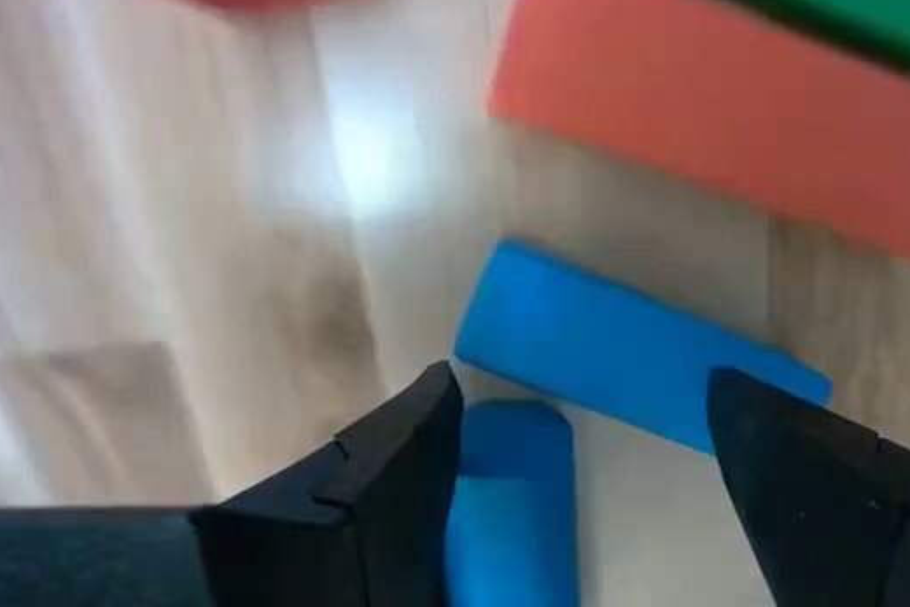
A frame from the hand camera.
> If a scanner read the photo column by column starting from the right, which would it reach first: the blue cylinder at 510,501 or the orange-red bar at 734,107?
the orange-red bar
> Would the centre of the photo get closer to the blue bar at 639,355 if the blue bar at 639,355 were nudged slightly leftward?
yes
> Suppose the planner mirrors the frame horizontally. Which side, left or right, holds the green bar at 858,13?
left
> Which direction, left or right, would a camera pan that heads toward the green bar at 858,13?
right
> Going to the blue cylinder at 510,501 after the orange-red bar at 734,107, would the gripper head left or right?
left
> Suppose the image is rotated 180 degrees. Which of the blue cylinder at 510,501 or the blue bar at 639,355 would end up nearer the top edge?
the blue cylinder
